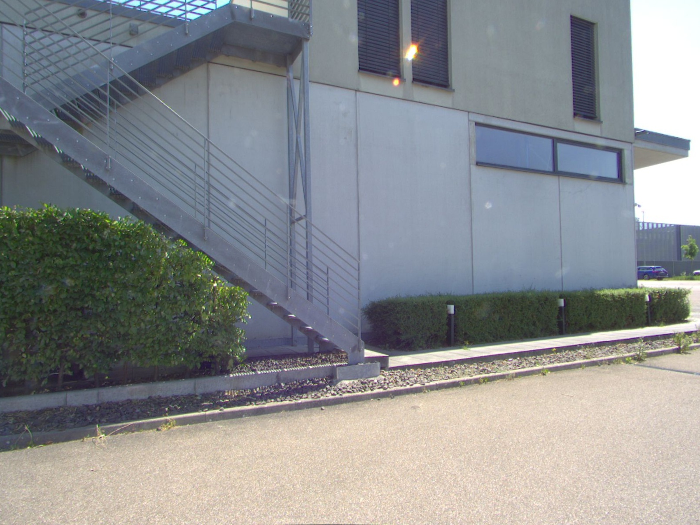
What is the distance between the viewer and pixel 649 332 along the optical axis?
9.71 meters

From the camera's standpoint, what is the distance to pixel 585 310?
31.1 feet

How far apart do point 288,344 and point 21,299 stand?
432cm

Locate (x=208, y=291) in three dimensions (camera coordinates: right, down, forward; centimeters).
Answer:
(-165, 32, 490)

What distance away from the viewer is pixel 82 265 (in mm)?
4320

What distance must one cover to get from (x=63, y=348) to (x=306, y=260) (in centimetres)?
343

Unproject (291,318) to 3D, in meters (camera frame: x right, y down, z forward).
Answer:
(-0.85, 0.79, 6.19)

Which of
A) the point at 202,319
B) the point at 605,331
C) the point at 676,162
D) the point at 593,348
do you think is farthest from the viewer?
the point at 676,162

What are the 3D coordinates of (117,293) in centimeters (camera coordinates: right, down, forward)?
(-249, 32, 447)

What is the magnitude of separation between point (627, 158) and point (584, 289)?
13.2 feet

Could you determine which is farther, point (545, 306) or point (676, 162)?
point (676, 162)

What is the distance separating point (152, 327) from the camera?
460cm

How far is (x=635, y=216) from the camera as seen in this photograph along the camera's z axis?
12.5 metres

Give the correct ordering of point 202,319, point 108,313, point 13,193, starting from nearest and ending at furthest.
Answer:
point 108,313
point 202,319
point 13,193

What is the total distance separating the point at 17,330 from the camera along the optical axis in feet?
13.4

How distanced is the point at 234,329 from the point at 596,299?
8.11 metres

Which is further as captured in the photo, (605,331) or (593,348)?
(605,331)

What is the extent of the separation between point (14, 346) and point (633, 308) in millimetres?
11636

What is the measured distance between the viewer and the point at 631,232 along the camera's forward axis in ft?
40.7

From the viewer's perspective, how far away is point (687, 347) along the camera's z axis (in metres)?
8.36

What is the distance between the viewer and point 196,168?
6.04m

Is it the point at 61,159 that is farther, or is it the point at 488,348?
the point at 488,348

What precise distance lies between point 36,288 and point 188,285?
4.85 ft
